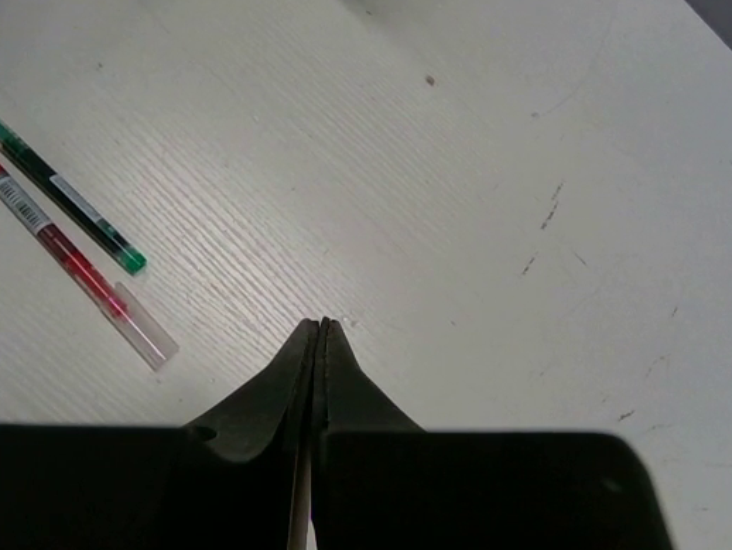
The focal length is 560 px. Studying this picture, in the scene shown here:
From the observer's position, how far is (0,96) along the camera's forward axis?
0.858 feet

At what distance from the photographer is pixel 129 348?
258mm

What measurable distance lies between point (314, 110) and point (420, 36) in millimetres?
91

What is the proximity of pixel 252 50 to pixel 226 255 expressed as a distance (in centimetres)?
12.0

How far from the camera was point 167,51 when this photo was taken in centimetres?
29.2

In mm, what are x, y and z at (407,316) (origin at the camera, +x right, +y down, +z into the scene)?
(23, 22, 305)

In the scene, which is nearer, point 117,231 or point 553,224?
point 117,231

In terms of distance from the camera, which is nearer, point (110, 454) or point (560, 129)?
point (110, 454)

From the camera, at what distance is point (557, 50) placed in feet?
1.237

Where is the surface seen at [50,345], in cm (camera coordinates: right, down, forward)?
(-14.6, 3.3, 24.8)

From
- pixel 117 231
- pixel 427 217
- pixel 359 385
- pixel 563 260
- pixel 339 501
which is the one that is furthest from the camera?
pixel 563 260

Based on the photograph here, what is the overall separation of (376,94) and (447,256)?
10.5cm

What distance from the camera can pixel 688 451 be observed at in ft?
1.132

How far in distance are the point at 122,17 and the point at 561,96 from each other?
273mm

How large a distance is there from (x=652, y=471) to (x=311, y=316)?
0.740 feet

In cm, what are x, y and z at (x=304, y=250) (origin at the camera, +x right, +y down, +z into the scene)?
(-3.3, -1.3, 29.4)

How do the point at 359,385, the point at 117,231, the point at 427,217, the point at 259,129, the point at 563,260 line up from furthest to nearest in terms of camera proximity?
the point at 563,260 > the point at 427,217 > the point at 259,129 > the point at 117,231 > the point at 359,385

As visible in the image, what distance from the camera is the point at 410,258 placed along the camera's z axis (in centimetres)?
31.3

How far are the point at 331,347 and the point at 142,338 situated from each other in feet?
0.555

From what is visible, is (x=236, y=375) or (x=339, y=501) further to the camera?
(x=236, y=375)

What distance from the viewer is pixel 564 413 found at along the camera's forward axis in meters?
0.323

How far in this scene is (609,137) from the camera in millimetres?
376

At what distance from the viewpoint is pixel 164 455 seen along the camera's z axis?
0.033 metres
